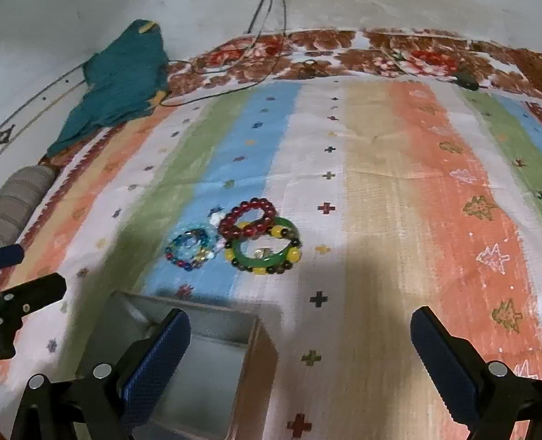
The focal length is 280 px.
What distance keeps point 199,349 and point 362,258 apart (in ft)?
0.585

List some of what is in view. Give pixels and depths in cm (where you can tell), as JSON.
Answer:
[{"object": "teal garment", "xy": [120, 82], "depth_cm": 77.0}, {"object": "red bead bracelet", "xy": [248, 218]}, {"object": "striped roll", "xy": [16, 204]}, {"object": "striped cloth", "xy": [396, 195], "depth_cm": 30.7}, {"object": "blue multicolour bead bracelet", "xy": [191, 250]}]

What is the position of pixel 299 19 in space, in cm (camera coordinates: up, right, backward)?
(70.2, 7.4, -78.7)

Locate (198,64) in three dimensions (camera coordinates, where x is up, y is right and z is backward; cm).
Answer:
(56.7, -27.8, -88.1)

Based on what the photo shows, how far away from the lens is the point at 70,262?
354mm

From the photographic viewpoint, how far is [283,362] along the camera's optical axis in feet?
0.678

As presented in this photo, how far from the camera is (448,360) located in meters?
0.066

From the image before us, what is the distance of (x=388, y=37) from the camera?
68.1 centimetres

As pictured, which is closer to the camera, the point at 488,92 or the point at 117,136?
the point at 488,92

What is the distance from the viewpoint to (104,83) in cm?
77.7

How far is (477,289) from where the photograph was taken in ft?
0.675

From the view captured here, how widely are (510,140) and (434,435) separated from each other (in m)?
0.505

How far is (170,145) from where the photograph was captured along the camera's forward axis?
53.4cm

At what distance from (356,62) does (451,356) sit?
0.793 meters

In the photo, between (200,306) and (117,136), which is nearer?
(200,306)

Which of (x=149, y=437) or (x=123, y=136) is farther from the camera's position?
(x=123, y=136)

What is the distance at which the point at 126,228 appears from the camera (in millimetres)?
377

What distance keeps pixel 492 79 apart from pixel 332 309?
79.4 cm
